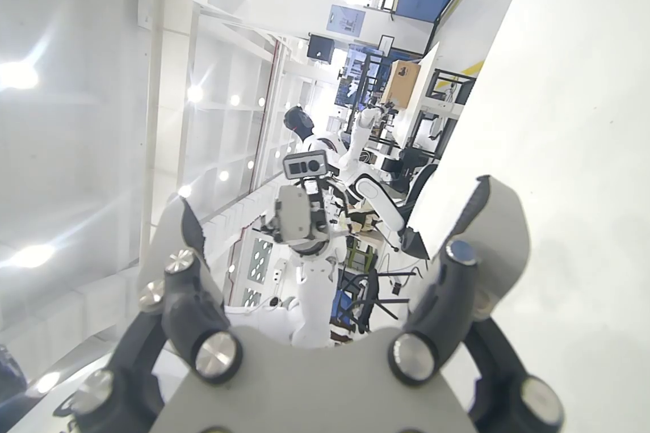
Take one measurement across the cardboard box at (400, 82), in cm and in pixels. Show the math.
Physical size ~ 28.1 cm
Opposite edges: (394, 104), (407, 61)
Apparent size = sqrt((407 - 394)**2 + (104 - 61)**2) = 45 px
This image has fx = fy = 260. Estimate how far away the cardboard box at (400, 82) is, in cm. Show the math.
Depth = focal length * physical size / apparent size = 260 * 28.1 / 45 = 162.4 cm
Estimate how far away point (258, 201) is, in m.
6.39
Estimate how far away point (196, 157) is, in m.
4.92
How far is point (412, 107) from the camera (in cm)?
150.3
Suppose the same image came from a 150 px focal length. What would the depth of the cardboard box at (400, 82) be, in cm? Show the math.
Depth = focal length * physical size / apparent size = 150 * 28.1 / 45 = 93.7 cm
